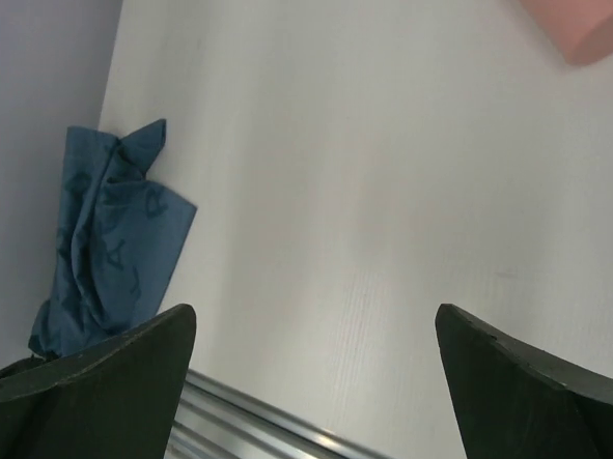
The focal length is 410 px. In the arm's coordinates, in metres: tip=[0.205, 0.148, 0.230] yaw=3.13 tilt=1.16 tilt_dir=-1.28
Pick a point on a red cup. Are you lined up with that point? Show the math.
Red cup: at (588, 30)
Going straight down, the gripper lands at: (469, 322)
Gap right in the image ≈ 0.102 m
Gap up in the image ≈ 0.185 m
Image right, in the arm's axes = (cos(yaw), sin(yaw)) = (cos(3.13), sin(3.13)) = (-1.000, 0.012)
Image up, in the arm's axes = (-sin(yaw), cos(yaw)) = (-0.012, -1.000)
Move = gap right · image right + gap up · image up = 0.102 · (-1.000, 0.012) + 0.185 · (-0.012, -1.000) = (-0.104, -0.184) m
Goal = tip + move = (0.205, 0.148) + (-0.104, -0.184) = (0.101, -0.036) m
Distance to move = √((-0.104)² + (-0.184)²) = 0.211 m
Lined up (within 0.02 m)? 0.211 ≥ 0.02, so no
